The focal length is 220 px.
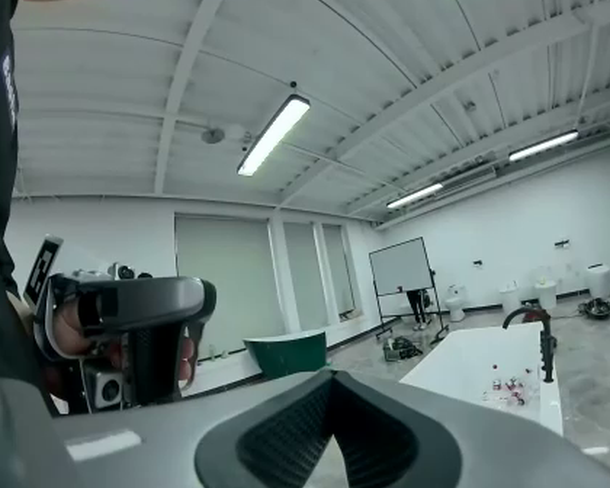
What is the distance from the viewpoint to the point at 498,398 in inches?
37.08

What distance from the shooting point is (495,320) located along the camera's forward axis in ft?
9.498

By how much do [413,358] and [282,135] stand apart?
316.7 centimetres

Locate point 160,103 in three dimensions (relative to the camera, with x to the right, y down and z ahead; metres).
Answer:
(-1.337, -1.278, 1.709)

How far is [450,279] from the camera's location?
14.475ft

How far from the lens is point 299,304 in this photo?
406.6 centimetres

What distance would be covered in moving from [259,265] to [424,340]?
10.354 ft

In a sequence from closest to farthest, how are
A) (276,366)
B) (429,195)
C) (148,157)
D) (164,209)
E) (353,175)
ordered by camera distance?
(148,157)
(276,366)
(164,209)
(353,175)
(429,195)

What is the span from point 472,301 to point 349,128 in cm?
443.2

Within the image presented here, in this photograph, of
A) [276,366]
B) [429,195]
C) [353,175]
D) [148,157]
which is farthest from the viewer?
[429,195]

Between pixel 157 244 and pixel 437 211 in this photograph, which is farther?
pixel 437 211

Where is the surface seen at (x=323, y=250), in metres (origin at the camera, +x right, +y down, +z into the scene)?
(0.380, 0.136, 4.660)

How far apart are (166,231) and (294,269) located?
2.268 meters

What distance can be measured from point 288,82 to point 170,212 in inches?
97.97

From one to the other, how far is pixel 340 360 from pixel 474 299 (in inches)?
132.38

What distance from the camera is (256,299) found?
11.926ft

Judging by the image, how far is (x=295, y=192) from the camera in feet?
11.820

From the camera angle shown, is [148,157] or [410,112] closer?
[410,112]

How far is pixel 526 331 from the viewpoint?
1025 mm

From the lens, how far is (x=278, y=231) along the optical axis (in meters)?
4.116

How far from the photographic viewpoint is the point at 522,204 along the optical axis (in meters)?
3.196

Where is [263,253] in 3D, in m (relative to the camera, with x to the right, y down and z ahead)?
(-0.744, 0.164, 3.964)

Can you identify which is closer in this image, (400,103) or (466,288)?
(400,103)
